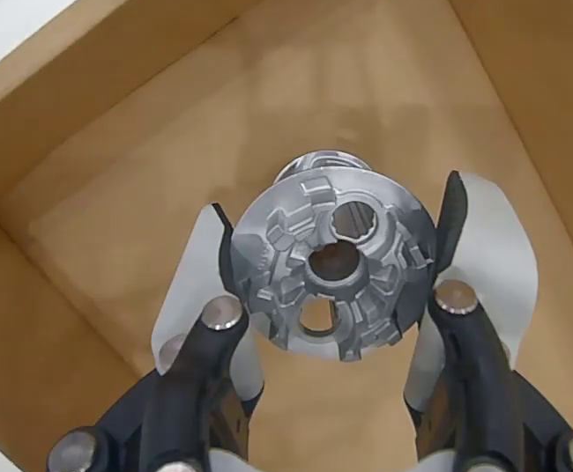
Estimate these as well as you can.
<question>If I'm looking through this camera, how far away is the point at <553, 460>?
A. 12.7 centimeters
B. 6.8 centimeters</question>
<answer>B</answer>
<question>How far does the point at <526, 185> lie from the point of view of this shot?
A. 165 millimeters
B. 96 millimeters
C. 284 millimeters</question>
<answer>A</answer>
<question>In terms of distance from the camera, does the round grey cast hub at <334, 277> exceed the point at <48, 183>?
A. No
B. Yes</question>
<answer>A</answer>
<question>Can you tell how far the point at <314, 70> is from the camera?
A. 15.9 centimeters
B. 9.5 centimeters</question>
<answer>A</answer>
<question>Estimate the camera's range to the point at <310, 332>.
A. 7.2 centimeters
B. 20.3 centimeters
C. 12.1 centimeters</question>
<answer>C</answer>
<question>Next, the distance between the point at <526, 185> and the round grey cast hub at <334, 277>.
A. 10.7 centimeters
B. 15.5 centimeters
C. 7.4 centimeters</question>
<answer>A</answer>
